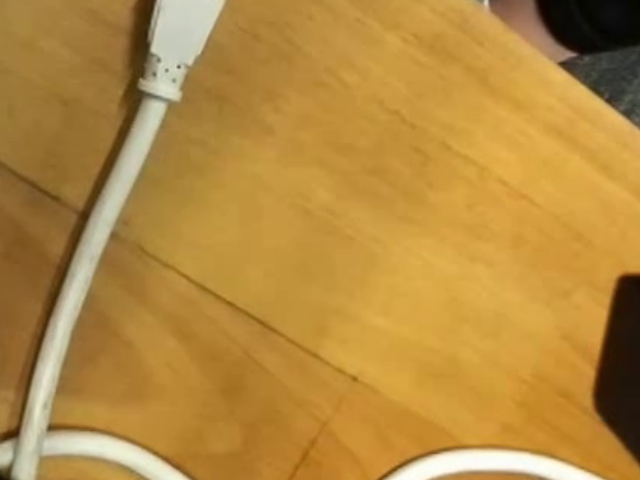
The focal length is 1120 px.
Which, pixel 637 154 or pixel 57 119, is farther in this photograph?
pixel 637 154

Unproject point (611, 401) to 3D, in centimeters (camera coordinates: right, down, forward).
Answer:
(4.1, 2.4, 17.1)

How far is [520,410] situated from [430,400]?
4.3 centimetres

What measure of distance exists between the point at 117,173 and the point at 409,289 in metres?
0.134

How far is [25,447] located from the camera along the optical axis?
39.1cm

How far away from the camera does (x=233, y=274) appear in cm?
42.6

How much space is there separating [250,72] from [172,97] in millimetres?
37

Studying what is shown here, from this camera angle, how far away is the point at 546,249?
0.477 m

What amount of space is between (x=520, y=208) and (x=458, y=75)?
62 millimetres

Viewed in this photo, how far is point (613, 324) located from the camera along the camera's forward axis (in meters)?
0.172

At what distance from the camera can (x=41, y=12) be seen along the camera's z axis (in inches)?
14.81

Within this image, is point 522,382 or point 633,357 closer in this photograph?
point 633,357

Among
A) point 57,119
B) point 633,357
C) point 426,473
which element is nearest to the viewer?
point 633,357

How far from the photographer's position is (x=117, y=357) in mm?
415

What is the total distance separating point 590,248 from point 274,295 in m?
0.137

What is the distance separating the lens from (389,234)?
1.470ft

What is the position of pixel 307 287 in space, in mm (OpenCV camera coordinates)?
(-6, 19, 440)

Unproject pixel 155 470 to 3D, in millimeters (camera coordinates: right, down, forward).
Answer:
(-63, 88, 421)

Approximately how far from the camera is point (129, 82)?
1.292 ft

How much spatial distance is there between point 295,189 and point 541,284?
0.118m

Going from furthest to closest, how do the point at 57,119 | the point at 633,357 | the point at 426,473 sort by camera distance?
1. the point at 426,473
2. the point at 57,119
3. the point at 633,357

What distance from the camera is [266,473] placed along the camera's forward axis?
1.480 ft

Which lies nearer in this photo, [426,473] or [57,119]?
[57,119]
